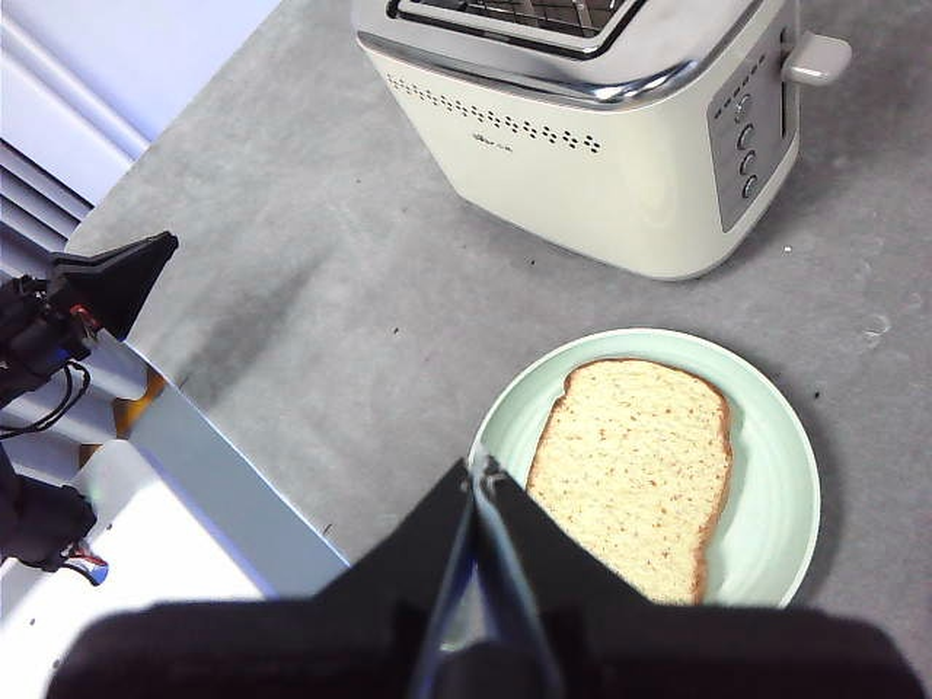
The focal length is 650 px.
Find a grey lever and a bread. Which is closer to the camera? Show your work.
Grey lever: at (820, 58), depth ≈ 33.2 cm
Bread: at (632, 459), depth ≈ 38.3 cm
Compare the depths: 33.2 < 38.3
Closer: grey lever
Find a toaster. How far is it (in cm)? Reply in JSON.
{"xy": [626, 130], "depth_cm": 31.8}
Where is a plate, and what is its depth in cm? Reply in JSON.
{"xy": [762, 546], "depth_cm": 35.3}
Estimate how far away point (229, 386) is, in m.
0.567
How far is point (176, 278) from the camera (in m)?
0.663
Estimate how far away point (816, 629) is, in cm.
5.6
